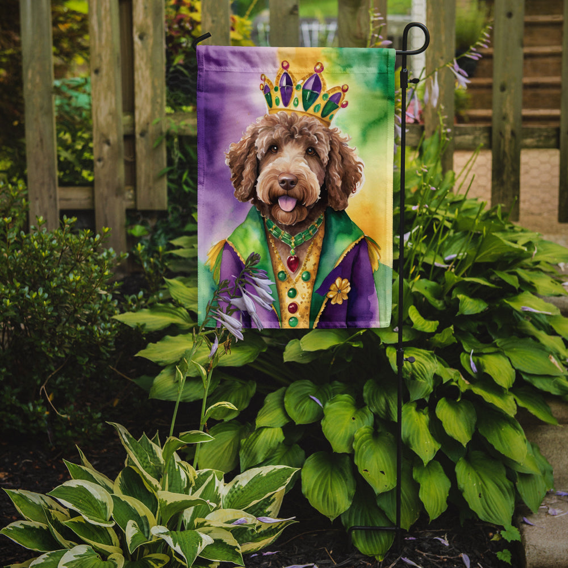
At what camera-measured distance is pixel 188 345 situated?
2328mm

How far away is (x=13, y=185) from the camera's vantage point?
3.59 m

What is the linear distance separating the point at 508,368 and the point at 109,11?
282 cm

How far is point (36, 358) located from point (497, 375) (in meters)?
1.81

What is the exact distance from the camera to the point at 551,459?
7.69ft

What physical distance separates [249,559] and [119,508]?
0.54 m

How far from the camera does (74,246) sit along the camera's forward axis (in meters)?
2.48

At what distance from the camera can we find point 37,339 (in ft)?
7.61

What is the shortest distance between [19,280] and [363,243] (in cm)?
139

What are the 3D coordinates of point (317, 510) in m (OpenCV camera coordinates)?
(0.11, 0.76, 1.97)

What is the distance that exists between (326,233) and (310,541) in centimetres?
107

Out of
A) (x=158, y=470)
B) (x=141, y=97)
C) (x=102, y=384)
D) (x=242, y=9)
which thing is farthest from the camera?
(x=242, y=9)

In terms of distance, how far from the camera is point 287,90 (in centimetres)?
189

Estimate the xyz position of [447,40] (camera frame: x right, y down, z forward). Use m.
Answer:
(0.93, -1.39, 3.35)

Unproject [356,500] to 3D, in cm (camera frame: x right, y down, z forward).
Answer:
(26, 76, 205)

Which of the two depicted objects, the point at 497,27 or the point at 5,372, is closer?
the point at 5,372

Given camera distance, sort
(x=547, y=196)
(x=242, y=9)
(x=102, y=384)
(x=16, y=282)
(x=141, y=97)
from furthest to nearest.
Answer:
(x=242, y=9)
(x=547, y=196)
(x=141, y=97)
(x=102, y=384)
(x=16, y=282)

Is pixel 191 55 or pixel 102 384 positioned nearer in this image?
pixel 102 384

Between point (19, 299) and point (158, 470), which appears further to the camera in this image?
point (19, 299)

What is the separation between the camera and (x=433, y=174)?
275 centimetres

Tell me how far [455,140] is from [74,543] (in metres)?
2.94

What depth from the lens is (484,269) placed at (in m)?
2.59

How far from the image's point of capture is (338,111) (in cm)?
192
